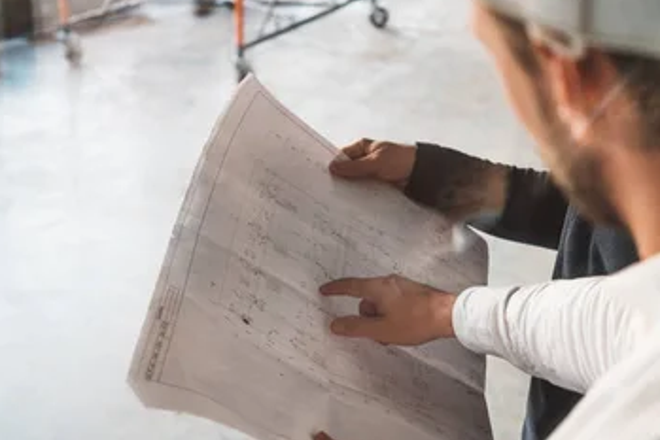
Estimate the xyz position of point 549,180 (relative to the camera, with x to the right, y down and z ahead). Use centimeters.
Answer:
(22, -4, 113)

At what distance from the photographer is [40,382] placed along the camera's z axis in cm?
223

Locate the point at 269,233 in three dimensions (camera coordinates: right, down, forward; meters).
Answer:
(-0.05, 0.01, 0.95)

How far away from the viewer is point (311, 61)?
453cm

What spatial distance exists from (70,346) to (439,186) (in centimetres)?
143

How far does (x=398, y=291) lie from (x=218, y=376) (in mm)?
224

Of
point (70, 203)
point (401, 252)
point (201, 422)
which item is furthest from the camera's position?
point (70, 203)

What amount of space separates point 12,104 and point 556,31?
140 inches

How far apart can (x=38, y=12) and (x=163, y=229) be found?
2258mm

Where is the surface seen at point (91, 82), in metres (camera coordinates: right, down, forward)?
(-0.88, -0.51, 4.17)

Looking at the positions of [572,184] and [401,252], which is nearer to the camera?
[572,184]

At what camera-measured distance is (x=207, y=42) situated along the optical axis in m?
4.81

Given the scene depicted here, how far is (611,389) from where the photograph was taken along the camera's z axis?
1.64 feet

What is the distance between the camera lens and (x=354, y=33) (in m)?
5.04

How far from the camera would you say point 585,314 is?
29.0 inches

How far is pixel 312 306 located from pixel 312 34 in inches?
162

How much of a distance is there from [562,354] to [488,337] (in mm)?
126

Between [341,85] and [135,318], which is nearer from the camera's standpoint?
[135,318]

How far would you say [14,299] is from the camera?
2.54 m

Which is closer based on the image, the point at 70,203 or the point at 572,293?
the point at 572,293

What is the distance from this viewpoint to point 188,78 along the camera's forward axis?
4.26m

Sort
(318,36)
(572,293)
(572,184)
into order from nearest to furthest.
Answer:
(572,184)
(572,293)
(318,36)

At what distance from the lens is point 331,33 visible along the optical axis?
501 cm
